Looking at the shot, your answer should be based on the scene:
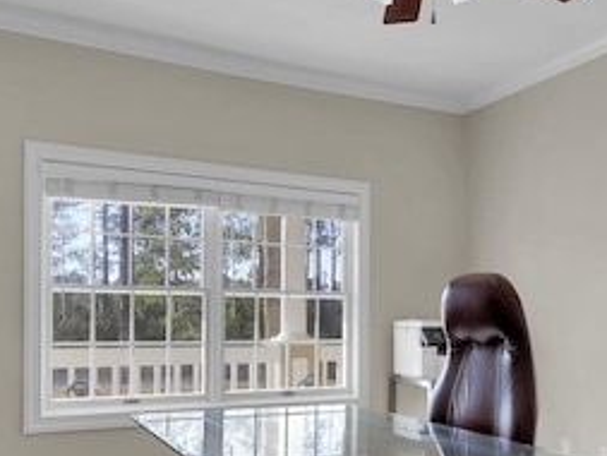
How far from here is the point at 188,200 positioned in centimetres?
454

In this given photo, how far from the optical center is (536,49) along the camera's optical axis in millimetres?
4334

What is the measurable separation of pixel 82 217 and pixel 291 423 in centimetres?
238

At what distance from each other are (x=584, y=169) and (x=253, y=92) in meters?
2.11

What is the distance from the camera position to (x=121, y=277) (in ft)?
14.6

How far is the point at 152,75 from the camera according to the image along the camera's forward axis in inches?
179

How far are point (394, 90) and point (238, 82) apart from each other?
1.11m

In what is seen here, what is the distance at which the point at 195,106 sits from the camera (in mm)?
4622

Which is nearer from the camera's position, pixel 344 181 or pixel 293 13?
pixel 293 13

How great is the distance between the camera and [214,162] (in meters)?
4.62

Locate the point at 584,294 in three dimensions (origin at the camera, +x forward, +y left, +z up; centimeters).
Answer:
(409, -167, -39)

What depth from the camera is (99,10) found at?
4.15 metres

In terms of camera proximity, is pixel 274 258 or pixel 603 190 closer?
pixel 603 190

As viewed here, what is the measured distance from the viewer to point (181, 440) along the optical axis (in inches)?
84.5

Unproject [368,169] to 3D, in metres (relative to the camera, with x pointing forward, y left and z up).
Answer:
(5.04, -0.47, 0.39)

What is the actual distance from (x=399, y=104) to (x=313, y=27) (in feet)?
3.98

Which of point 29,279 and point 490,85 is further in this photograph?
point 490,85

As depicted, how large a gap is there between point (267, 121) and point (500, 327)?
9.22ft

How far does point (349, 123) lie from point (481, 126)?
99 centimetres

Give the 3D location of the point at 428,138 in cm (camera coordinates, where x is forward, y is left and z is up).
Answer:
(529, -93, 64)

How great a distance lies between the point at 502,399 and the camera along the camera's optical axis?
2269 mm
